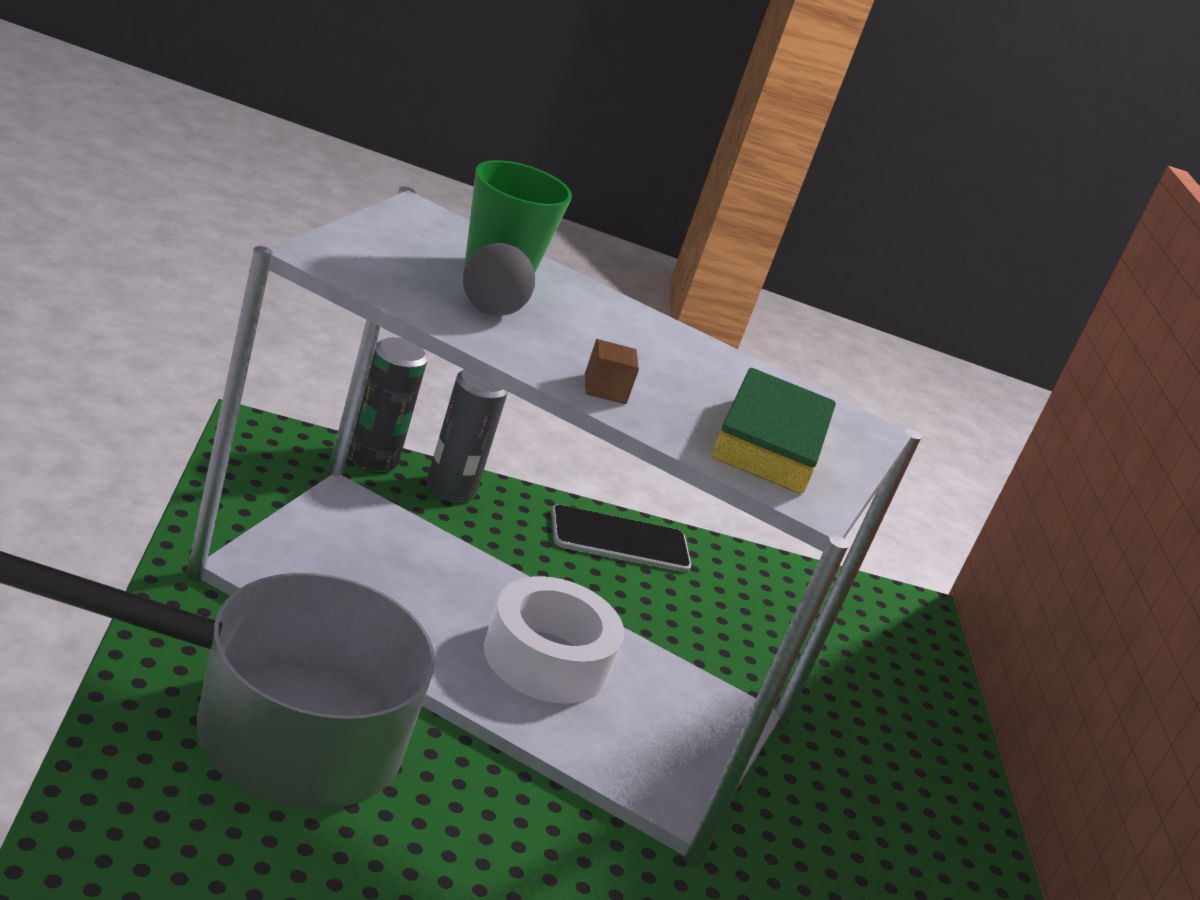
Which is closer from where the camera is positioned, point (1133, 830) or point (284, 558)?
point (1133, 830)

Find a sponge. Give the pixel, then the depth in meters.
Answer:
(774,430), 1.145 meters

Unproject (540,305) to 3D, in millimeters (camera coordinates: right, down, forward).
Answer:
(-49, -118, 1277)

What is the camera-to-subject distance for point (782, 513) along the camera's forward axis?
3.633ft

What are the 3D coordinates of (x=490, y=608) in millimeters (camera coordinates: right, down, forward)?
(-100, 145, 1433)

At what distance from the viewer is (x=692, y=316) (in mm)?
3861

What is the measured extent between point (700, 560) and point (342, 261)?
56.8cm

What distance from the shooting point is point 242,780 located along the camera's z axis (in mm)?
1169

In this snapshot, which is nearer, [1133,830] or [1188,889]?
[1188,889]

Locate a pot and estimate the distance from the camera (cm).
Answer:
[294,664], 130.3 cm

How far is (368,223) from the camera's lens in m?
1.312

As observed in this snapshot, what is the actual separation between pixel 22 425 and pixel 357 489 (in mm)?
1476

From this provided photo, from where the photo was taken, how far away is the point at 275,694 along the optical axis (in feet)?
4.151

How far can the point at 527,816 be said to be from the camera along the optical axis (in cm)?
123.9

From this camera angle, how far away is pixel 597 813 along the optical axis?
1266 mm

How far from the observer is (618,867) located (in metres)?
1.222

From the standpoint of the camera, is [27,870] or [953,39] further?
[953,39]

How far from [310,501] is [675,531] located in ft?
1.287

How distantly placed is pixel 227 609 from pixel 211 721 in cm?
8.7
